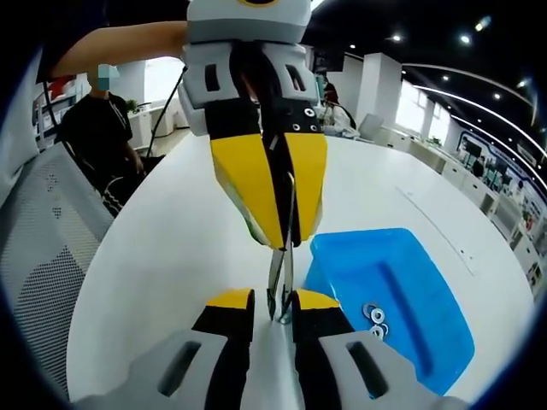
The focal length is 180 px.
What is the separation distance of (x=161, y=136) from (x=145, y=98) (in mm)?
1405

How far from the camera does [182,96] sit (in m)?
0.068

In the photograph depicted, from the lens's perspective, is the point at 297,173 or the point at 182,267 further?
the point at 182,267

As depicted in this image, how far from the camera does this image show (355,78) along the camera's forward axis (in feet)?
11.021

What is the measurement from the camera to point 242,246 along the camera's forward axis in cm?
19.5

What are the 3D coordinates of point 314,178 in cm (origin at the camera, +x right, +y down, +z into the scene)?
(1.6, -1.3, 7.4)

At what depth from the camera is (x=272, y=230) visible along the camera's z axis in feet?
0.226

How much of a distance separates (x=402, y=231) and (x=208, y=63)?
22.3cm

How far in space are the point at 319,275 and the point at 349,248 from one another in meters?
0.044

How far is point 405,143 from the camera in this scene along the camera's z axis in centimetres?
231.5

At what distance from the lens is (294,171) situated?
72 mm

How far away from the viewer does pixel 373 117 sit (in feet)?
6.099

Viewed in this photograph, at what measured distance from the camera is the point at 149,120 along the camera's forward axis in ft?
8.130

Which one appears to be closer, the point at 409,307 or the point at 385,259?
the point at 409,307

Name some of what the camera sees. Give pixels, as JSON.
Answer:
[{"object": "tweezers", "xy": [276, 268]}]

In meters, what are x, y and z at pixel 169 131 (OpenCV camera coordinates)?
(-2.430, -1.788, 3.369)

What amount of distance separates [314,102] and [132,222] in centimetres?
26.3

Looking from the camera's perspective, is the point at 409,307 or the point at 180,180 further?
the point at 180,180
